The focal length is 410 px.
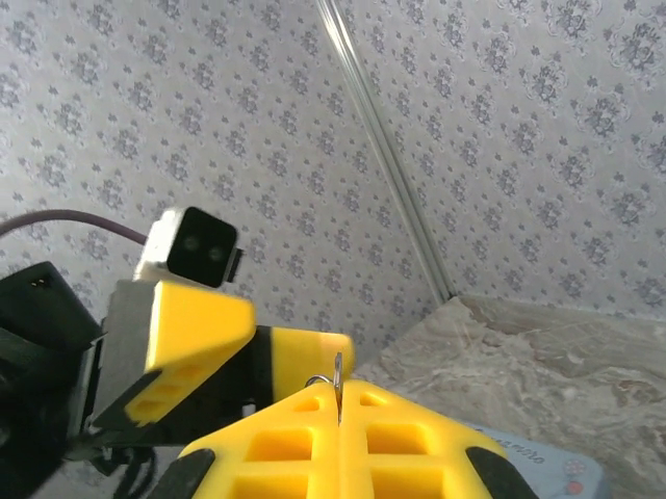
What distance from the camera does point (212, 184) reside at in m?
0.716

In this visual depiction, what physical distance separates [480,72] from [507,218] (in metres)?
0.238

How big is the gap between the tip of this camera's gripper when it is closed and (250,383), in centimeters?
11.3

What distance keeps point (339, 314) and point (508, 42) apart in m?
0.553

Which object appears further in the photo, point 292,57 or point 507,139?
point 292,57

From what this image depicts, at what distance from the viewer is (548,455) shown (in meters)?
0.352

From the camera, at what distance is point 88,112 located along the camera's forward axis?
63.0cm

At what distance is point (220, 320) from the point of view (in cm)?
12.9

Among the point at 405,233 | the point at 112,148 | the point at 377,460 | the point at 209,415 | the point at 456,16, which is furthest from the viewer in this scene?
the point at 405,233

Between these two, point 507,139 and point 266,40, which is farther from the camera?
point 266,40

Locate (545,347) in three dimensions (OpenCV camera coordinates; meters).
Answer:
(0.314, 0.148, 0.603)

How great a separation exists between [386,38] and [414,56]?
0.079 meters

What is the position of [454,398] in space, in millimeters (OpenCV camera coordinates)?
(173, 218, 588)

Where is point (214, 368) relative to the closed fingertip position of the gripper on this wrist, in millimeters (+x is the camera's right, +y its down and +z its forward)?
(-40, 3, 38)

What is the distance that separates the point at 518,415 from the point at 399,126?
56.3cm

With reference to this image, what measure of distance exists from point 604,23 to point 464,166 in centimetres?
29.7

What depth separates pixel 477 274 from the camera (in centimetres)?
81.1

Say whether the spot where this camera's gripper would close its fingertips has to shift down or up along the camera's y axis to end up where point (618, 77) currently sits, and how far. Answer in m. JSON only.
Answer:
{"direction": "up", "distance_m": 0.229}

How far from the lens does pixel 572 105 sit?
1.663ft

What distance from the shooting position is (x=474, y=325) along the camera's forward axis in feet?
2.447

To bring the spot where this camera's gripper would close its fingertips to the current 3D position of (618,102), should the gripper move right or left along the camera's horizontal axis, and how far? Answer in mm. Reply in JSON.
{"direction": "right", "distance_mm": 326}

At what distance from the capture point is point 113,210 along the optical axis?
0.645 meters

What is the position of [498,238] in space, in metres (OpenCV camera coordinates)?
(0.290, -0.018, 0.717)

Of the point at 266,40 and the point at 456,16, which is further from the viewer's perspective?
the point at 266,40

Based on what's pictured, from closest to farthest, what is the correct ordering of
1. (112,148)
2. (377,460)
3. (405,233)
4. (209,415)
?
(377,460), (209,415), (112,148), (405,233)

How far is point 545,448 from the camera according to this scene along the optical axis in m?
0.360

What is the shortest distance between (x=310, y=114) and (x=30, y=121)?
1.499 ft
